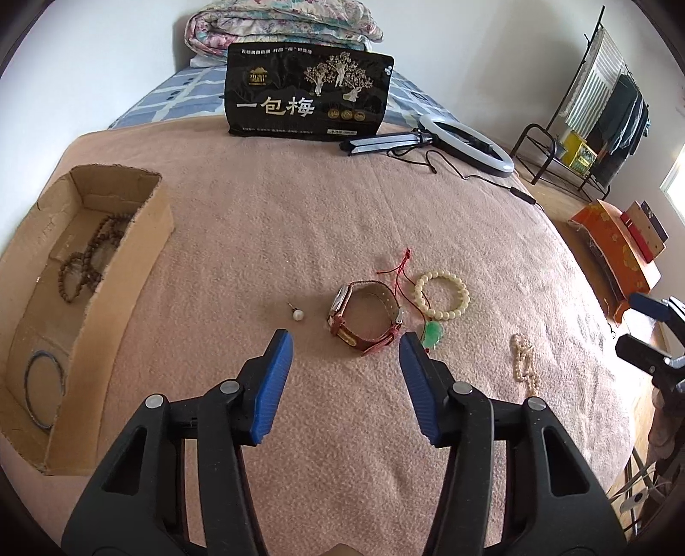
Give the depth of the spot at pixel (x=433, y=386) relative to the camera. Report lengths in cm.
7.7
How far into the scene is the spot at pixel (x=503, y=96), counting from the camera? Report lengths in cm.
137.1
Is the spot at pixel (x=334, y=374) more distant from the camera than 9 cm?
yes
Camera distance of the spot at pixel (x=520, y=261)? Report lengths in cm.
31.3
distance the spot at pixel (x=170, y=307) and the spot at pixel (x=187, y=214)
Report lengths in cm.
11.0
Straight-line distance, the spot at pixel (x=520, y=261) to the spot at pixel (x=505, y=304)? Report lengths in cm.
10.2
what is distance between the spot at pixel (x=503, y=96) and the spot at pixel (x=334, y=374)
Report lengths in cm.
217.4
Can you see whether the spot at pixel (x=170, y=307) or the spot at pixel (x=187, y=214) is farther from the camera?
spot at pixel (x=187, y=214)
